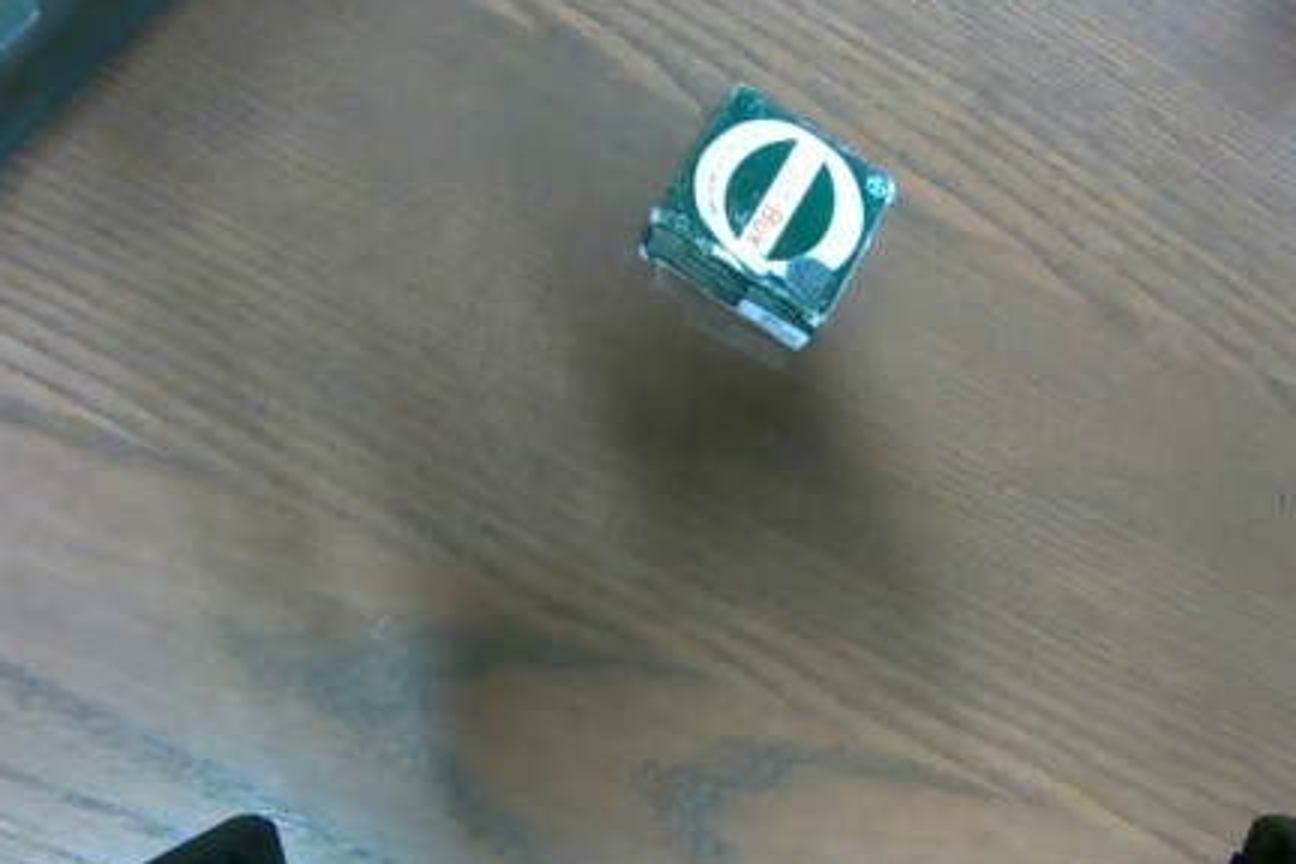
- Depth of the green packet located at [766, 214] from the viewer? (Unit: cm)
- 30 cm.
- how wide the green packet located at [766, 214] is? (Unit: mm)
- 62 mm.
